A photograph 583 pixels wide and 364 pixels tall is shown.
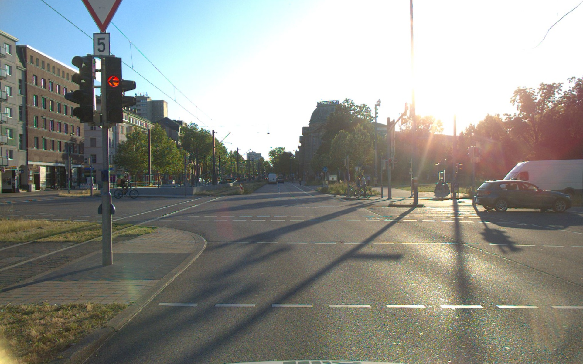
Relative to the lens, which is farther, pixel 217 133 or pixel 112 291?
pixel 217 133

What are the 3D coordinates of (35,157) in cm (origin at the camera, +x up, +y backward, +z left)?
(316, -7532, 3997)

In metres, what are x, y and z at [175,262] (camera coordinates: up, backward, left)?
(-1.44, -8.85, 2.19)

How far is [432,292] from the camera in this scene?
6.69 metres

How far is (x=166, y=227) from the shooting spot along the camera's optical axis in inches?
608

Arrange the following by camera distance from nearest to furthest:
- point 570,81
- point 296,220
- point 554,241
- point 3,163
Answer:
point 554,241
point 296,220
point 570,81
point 3,163

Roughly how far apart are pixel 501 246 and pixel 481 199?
1195 centimetres

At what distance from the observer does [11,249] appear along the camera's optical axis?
1111cm

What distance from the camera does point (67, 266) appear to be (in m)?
8.67

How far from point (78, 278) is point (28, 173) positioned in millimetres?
75174

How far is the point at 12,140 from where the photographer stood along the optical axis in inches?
2713

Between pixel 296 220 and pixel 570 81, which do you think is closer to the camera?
pixel 296 220

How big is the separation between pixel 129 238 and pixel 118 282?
5.66 m

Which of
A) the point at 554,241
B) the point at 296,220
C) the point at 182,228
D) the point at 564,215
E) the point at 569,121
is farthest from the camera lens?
the point at 569,121

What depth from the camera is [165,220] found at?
61.1 feet

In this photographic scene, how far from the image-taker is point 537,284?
24.0 feet

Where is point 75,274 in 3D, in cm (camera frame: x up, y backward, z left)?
(-144, -773, 348)

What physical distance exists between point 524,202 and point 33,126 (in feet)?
239

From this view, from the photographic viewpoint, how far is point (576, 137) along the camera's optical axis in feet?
232

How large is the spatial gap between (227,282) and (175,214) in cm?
1491

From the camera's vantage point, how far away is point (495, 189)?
22.8 m

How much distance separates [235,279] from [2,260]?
17.1ft

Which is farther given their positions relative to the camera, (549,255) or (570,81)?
(570,81)
